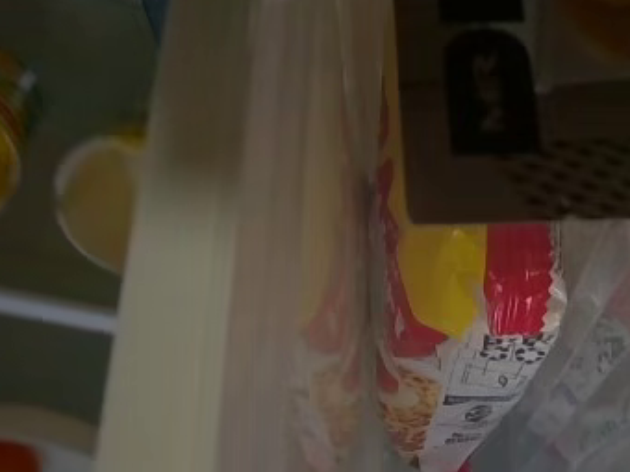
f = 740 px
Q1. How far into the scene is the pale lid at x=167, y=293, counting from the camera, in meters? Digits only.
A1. 0.056

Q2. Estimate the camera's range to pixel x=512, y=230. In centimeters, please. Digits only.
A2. 6.5

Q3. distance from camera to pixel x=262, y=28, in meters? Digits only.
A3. 0.066

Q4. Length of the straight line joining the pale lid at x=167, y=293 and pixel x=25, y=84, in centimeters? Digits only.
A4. 43.9

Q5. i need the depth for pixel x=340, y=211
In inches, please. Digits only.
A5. 2.9

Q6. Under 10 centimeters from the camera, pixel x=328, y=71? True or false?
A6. true

